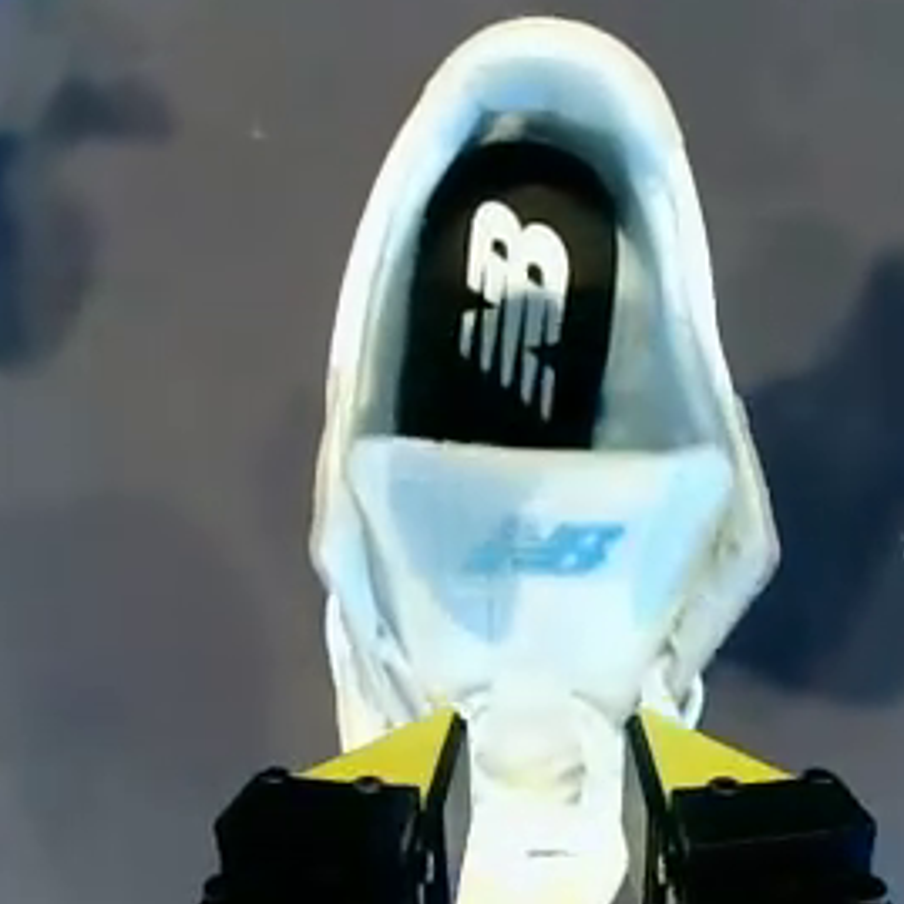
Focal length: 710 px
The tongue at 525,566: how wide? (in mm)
58

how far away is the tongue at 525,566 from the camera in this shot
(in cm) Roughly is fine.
12

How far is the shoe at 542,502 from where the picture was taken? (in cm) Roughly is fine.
12

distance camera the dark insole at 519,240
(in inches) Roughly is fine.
8

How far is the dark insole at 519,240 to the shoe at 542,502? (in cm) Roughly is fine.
10

